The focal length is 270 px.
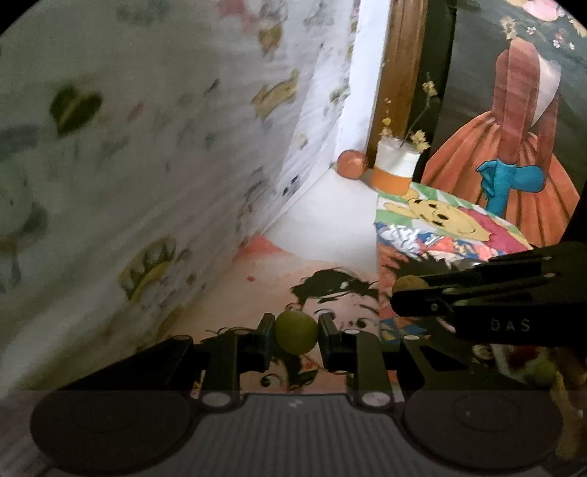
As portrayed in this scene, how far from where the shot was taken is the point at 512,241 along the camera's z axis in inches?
16.67

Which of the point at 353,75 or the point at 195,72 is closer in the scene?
the point at 195,72

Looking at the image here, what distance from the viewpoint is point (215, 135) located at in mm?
124

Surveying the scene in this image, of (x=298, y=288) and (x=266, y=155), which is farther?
(x=298, y=288)

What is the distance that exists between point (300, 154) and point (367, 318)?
0.184 m

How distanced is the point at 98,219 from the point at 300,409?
87 millimetres

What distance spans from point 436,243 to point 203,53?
0.363m

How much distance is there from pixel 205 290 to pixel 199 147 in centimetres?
10.2

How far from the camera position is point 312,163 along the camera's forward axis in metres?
0.318

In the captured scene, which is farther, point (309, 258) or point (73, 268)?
point (309, 258)

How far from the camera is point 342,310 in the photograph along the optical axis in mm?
232

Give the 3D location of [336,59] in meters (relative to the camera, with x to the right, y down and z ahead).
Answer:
(0.051, -0.245, 0.274)

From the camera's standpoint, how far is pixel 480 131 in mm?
598

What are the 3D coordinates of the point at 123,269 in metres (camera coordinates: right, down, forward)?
(-0.069, 0.006, 0.093)

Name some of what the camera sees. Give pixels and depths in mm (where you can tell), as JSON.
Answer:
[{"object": "brown fruit", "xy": [410, 283]}, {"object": "small green round fruit", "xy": [295, 333], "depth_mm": 142}]

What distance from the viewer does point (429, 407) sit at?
5.1cm

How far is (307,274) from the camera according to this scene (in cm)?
26.6

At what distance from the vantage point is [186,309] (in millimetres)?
163
